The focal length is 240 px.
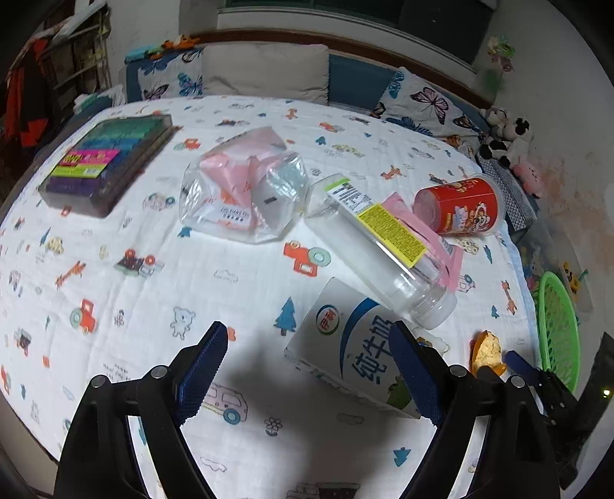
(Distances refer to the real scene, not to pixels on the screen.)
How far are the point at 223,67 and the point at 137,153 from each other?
88.3cm

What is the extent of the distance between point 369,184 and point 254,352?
0.826ft

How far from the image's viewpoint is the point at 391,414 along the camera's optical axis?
0.157m

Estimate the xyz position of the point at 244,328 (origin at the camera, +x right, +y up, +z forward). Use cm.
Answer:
(-5.0, -5.4, 18.0)

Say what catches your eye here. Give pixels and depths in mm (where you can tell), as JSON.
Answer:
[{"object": "red cup", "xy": [460, 207], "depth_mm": 226}, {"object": "green basket", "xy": [556, 329]}, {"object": "pink pouch", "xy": [446, 252], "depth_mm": 220}, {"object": "clear plastic bottle", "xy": [378, 245]}, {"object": "clear bag", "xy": [245, 191]}]

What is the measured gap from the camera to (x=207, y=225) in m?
0.215

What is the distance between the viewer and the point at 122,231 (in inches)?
8.22

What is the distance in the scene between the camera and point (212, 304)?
0.186 m

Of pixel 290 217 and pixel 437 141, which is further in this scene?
pixel 437 141

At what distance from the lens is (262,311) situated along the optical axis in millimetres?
190

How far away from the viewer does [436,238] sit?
0.216 meters

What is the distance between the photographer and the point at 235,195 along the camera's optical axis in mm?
204

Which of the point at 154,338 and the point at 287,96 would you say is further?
the point at 287,96

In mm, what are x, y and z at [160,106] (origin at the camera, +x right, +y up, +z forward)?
(-335, 354, 378)

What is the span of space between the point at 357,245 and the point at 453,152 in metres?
0.435

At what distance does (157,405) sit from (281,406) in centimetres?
12.1

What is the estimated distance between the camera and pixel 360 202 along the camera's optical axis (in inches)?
7.73

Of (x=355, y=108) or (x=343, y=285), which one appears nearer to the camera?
(x=343, y=285)
